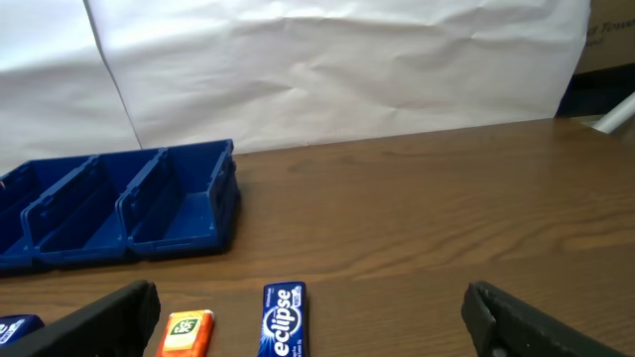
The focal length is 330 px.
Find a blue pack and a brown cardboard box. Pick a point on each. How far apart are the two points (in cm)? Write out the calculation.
Blue pack: at (285, 308), depth ≈ 27.2 cm
Brown cardboard box: at (609, 49), depth ≈ 63.2 cm
Gap in the image plane ≈ 70.3 cm
Depth gap = 63.2 - 27.2 = 36.0 cm
Total distance = sqrt(gap in the image plane^2 + depth gap^2) = sqrt(70.3^2 + 36.0^2) = 79.0 cm
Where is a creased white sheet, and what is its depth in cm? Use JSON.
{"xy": [63, 113], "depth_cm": 55.5}
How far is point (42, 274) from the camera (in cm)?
37.5
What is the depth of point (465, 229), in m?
0.376
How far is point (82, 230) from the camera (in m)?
0.407
